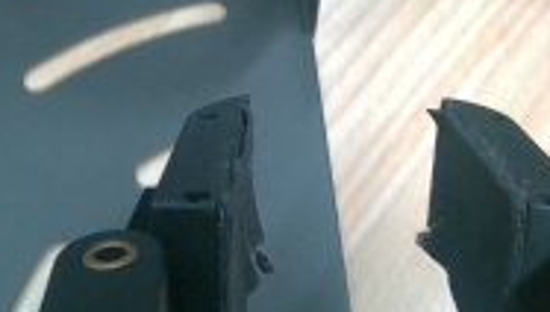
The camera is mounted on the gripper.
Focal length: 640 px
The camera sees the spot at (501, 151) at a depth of 85 millimeters.
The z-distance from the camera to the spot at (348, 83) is 169 millimeters.
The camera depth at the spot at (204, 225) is 75 millimeters.
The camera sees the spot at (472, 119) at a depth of 94 millimeters.
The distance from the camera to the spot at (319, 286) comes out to 142 millimeters.
